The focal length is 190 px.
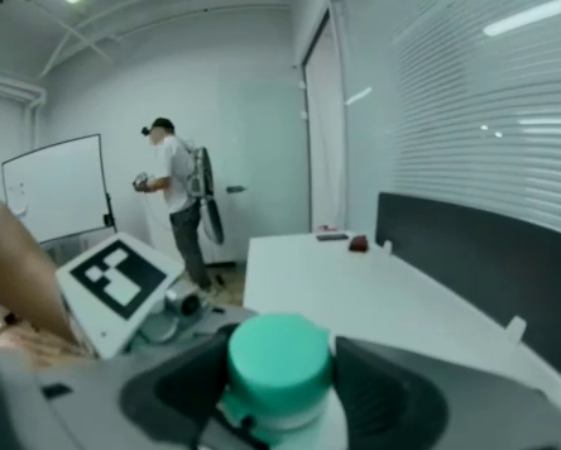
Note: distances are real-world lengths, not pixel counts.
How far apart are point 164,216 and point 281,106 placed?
188.4 centimetres

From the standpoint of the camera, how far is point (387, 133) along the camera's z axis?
0.73m

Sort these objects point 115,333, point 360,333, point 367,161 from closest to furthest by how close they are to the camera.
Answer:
point 115,333 → point 360,333 → point 367,161

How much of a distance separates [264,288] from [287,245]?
0.39 meters

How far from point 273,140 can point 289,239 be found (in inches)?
55.63

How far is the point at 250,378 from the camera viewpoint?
0.07 meters

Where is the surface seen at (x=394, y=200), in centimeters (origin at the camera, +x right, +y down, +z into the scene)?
(44.8, -10.4, 68.9)

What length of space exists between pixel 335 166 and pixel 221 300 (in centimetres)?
205.9

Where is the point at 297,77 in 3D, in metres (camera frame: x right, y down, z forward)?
(0.192, -1.625, 1.846)

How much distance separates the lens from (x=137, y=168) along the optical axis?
204.0cm

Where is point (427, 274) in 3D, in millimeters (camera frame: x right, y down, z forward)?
(495, 155, 532)

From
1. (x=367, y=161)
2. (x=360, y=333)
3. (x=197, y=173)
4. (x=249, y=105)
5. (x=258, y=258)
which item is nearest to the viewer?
(x=360, y=333)

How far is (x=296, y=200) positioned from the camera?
2.17m

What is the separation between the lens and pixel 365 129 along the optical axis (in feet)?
2.91

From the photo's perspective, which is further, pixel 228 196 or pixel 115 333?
pixel 228 196

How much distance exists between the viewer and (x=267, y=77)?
1.84 metres

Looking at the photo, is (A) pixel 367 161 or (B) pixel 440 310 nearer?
(B) pixel 440 310

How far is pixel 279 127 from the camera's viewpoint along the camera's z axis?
1969 millimetres

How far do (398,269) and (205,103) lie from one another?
242.7 cm

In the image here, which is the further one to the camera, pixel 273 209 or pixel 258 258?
pixel 273 209

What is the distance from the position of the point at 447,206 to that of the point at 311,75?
6.863ft

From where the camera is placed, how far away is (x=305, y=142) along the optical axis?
2.02m

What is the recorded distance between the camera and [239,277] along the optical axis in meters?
2.11
